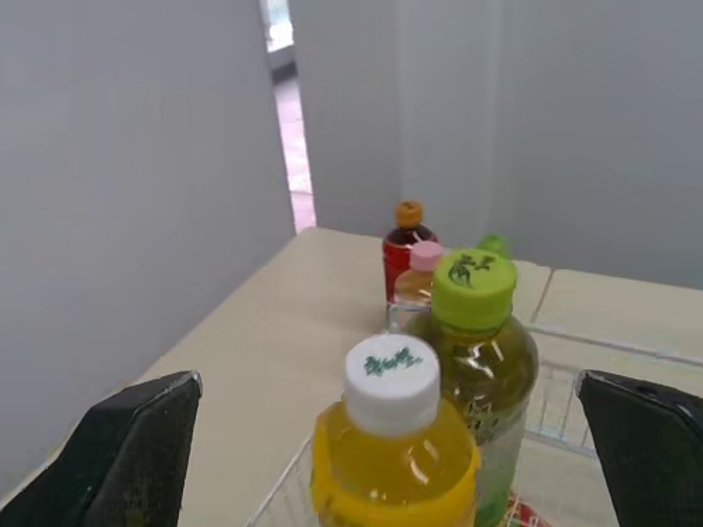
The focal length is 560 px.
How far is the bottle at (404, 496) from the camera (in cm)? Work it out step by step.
True size ≈ 5.7 cm
Opposite edges: (311, 493), (474, 499)
Size in pixels = √((474 − 311)² + (499 − 493)²) = 163 px
Depth = focal length × true size / size in pixels = 560 × 5.7 / 163 = 19.6 cm
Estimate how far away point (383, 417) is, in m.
0.175
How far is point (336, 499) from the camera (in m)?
0.186
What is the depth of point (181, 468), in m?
0.091
